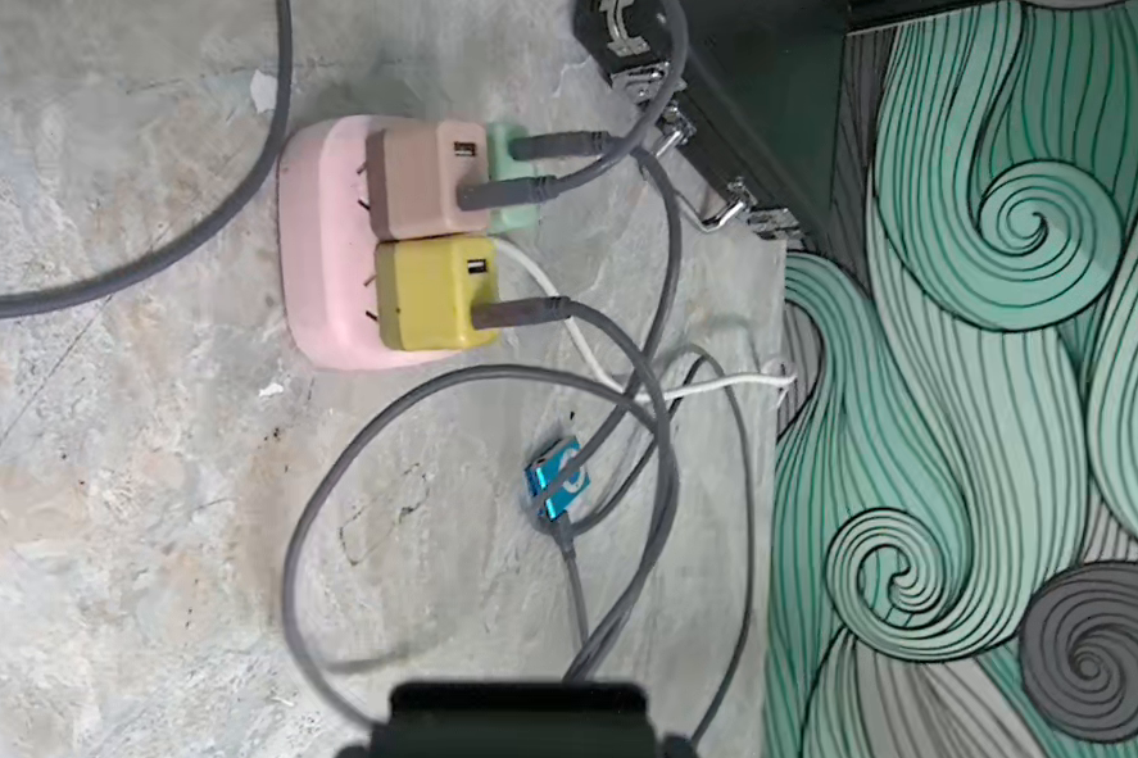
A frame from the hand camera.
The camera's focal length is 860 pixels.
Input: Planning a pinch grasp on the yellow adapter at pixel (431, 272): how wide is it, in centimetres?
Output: The breadth of the yellow adapter at pixel (431, 272) is about 4.9 centimetres.
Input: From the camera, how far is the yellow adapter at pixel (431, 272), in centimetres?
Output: Relative to the camera, the yellow adapter at pixel (431, 272) sits at a depth of 33.1 centimetres.
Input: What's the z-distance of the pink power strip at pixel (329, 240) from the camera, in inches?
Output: Along the camera's viewing axis, the pink power strip at pixel (329, 240) is 13.1 inches out.
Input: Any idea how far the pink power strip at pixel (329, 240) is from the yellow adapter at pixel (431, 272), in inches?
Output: distance from the pink power strip at pixel (329, 240) to the yellow adapter at pixel (431, 272) is roughly 1.6 inches
